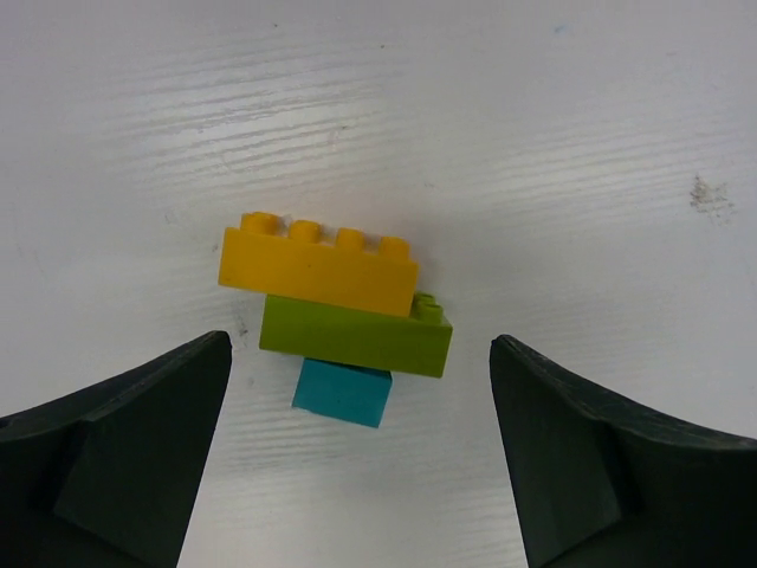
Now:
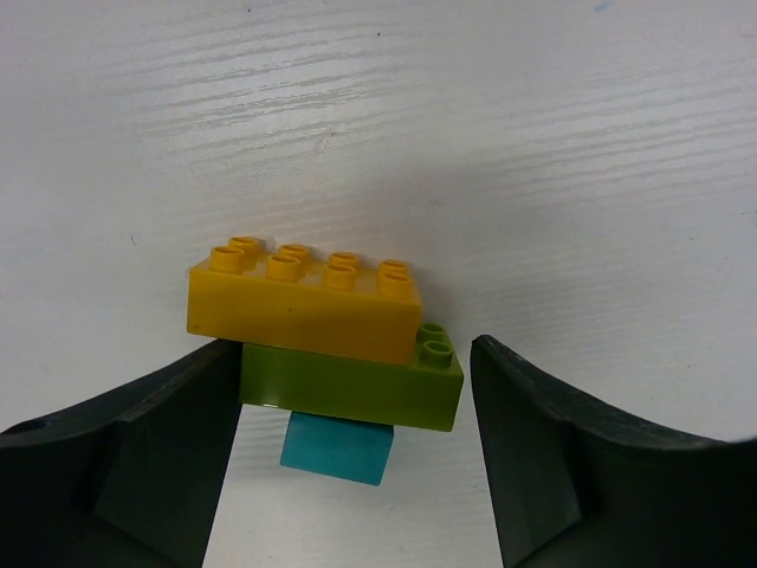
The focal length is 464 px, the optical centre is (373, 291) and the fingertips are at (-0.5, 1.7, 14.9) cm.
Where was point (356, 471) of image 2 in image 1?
[358, 413]
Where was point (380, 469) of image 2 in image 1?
[379, 411]
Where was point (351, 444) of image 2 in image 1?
[355, 388]
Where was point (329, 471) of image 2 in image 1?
[335, 413]
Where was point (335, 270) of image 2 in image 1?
[346, 235]
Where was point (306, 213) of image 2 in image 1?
[320, 194]
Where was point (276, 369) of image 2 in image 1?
[293, 319]
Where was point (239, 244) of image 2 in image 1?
[264, 214]
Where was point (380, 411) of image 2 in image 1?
[380, 358]
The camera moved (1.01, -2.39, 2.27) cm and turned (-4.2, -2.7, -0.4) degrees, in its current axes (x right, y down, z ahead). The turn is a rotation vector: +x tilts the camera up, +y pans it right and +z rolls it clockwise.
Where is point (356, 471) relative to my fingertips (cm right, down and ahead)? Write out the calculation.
In image 1: (358, 413)
Lens distortion: small
Corrected for the turn = (358, 413) rotated by (4.2, 2.7, 0.4) degrees = (379, 377)
Shift in y = 377 - 471 = -94 px
Pixels from centre = 377 - 291 = 86 px
Depth = (focal length · move down - pixels from centre · move ahead) / shift = (464 · (-2.39) - 86 · 2.27) / (-94) = (-1108.96 - 195.22) / (-94) = -1304.18 / (-94) = 13.9 cm
Right of the camera = (x - centre x) · depth / focal length = (356 - 373) · 13.9 / 464 = -0.5 cm
Down from the camera = (y - centre y) · depth / focal length = (471 - 291) · 13.9 / 464 = 5.4 cm
From the fingertips = (right, down, depth) - fingertips = (-0.5, 5.4, 13.9) - (-0.5, 1.7, 14.9) = (0.0, 3.7, -1.0) cm
Between the fingers? maybe
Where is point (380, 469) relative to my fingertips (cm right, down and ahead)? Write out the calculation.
In image 1: (379, 411)
Lens distortion: small
Corrected for the turn = (379, 411) rotated by (4.2, 2.7, 0.4) degrees = (400, 376)
Shift in y = 376 - 469 = -93 px
Pixels from centre = 376 - 291 = 85 px
Depth = (focal length · move down - pixels from centre · move ahead) / shift = (464 · (-2.39) - 85 · 2.27) / (-93) = (-1108.96 - 192.95) / (-93) = -1301.91 / (-93) = 14.0 cm
Right of the camera = (x - centre x) · depth / focal length = (380 - 373) · 14.0 / 464 = 0.2 cm
Down from the camera = (y - centre y) · depth / focal length = (469 - 291) · 14.0 / 464 = 5.4 cm
From the fingertips = (right, down, depth) - fingertips = (0.2, 5.4, 14.0) - (-0.5, 1.7, 14.9) = (0.7, 3.7, -0.9) cm
Between the fingers? maybe
